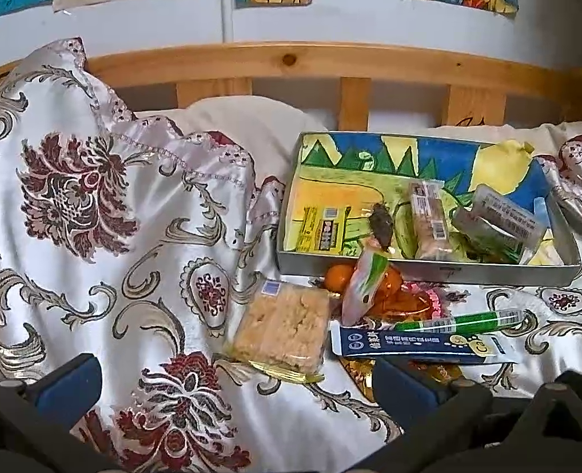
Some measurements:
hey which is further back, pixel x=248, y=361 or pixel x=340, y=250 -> pixel x=340, y=250
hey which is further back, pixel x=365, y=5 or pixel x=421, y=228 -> pixel x=365, y=5
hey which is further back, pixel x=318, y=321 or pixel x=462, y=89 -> pixel x=462, y=89
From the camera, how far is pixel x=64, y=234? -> 36.4 cm
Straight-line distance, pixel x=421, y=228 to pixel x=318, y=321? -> 17.0 cm
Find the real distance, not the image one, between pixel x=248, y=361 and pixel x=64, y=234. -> 21.1 cm
